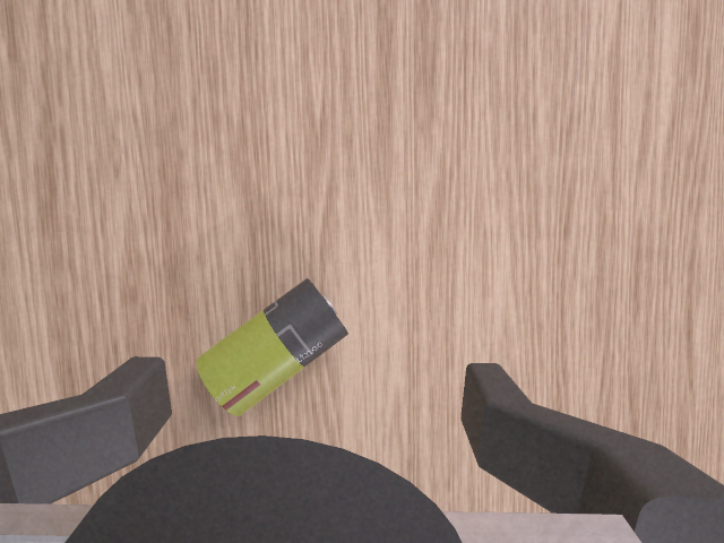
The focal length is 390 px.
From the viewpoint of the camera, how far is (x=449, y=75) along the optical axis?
20.6 cm

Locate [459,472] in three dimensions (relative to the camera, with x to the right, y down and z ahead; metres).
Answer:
(0.057, 0.117, 0.229)

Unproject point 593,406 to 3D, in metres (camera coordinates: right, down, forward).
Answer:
(0.145, 0.085, 0.246)

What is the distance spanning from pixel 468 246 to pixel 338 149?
88 mm

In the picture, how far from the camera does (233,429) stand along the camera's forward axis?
0.197 m

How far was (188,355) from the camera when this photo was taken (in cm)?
19.0

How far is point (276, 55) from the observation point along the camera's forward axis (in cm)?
18.7

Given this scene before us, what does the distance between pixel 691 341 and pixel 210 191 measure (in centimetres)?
31.1

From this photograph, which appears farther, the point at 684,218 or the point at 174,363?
the point at 684,218

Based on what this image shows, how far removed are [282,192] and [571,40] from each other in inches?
7.26

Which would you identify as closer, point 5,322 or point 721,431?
point 5,322

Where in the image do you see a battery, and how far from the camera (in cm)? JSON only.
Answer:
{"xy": [269, 348], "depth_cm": 16.6}

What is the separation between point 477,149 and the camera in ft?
0.701

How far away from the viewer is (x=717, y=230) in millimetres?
256

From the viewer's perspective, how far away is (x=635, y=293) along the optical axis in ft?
0.807

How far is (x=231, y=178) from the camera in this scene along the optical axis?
0.613ft

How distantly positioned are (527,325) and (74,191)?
241mm
